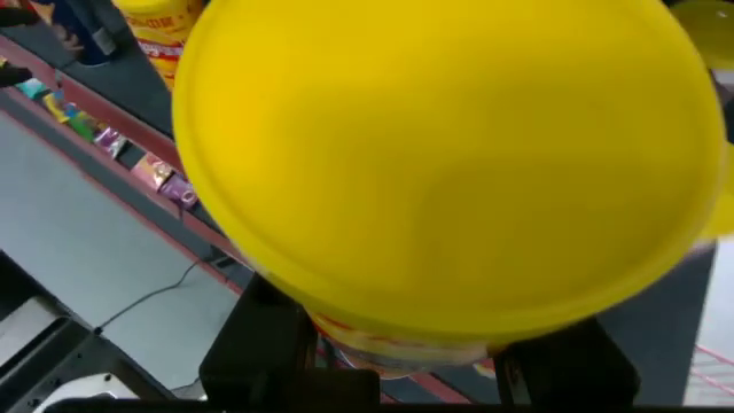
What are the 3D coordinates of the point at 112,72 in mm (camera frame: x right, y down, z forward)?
(-383, -203, 570)

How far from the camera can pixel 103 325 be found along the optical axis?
1280 mm

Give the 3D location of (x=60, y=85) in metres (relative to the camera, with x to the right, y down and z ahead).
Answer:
(-0.480, -0.191, 0.592)

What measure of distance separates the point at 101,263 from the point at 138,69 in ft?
3.460

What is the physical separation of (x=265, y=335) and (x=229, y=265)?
1.258m

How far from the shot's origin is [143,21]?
29.7 centimetres

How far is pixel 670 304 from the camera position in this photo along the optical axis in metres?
0.353

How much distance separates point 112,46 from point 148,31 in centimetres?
35.7

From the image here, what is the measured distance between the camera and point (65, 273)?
1.343m

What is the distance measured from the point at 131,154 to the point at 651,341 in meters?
1.172

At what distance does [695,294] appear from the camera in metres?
0.358

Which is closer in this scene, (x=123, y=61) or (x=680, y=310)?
(x=680, y=310)

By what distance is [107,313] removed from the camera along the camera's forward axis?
1293 millimetres

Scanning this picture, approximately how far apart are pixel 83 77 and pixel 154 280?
921 millimetres

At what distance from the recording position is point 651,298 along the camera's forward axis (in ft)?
1.176

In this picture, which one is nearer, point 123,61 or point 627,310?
point 627,310

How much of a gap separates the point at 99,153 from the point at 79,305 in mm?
658

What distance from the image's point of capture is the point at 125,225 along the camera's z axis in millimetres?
1365

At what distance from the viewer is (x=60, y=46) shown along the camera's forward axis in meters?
0.613

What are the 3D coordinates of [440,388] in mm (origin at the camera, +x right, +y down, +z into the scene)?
(142, 340, 702)
